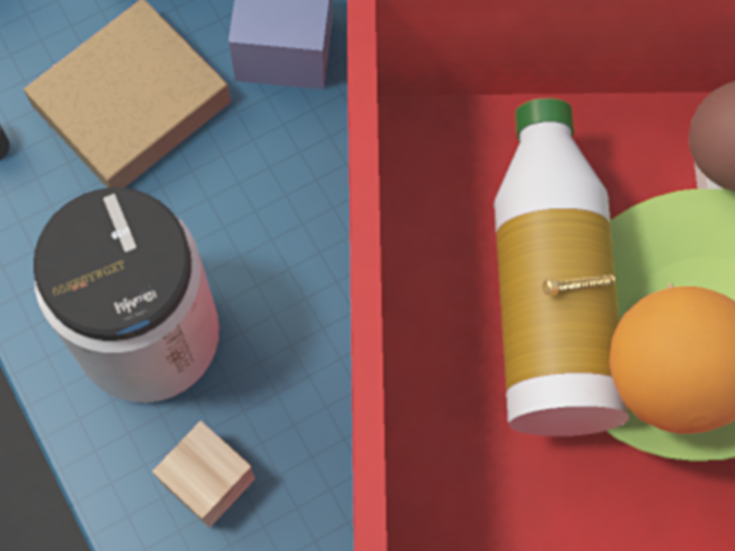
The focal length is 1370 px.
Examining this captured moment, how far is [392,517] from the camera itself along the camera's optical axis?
0.696 m

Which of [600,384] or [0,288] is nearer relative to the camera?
[600,384]

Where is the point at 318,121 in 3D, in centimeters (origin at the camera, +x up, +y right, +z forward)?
(8.7, -2.8, 77.0)

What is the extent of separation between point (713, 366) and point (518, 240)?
0.120 meters

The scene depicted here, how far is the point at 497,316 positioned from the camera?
73.1 cm

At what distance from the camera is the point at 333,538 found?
0.695 metres

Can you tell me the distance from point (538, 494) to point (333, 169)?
209 millimetres

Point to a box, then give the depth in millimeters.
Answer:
(128, 95), 747 millimeters

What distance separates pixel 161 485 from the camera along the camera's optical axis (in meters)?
0.703

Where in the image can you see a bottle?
[559, 247]

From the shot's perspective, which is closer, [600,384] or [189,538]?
[600,384]

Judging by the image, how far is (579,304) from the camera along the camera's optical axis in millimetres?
650

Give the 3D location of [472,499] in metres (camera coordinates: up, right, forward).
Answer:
(-0.114, 0.053, 0.700)

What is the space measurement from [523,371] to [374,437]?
95mm

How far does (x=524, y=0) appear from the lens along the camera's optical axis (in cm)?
67.5

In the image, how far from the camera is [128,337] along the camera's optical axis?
611mm

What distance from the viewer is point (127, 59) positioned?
0.754 m

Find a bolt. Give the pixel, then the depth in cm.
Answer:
(576, 283), 64.7 cm

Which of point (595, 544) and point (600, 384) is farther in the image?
point (595, 544)

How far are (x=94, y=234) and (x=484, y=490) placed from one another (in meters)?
0.239
